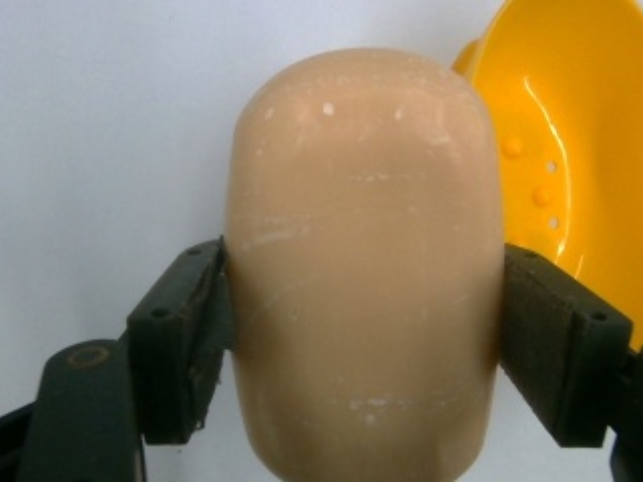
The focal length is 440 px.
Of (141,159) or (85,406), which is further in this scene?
(141,159)

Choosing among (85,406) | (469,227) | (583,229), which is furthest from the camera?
(583,229)

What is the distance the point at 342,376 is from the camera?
0.077 meters

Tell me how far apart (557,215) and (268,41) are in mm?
135

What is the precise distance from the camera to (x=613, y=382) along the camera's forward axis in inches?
2.66

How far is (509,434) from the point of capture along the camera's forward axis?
196mm

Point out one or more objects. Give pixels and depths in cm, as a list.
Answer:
- peach-coloured rounded block (362,262): 7.3 cm

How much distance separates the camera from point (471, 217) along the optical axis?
2.99 inches

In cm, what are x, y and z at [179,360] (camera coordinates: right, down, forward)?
(-2.1, 1.8, 6.4)

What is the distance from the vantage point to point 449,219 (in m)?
0.074

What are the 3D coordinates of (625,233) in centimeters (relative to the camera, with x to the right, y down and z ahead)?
(11.5, -0.3, 16.6)

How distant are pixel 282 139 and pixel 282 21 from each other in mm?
114

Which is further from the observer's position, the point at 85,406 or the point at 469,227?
the point at 469,227

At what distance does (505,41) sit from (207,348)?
148 mm

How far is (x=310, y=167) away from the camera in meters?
0.071

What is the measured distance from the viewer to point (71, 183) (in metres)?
0.159

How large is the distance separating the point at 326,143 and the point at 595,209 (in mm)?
150

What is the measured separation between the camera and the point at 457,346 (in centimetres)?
7.9
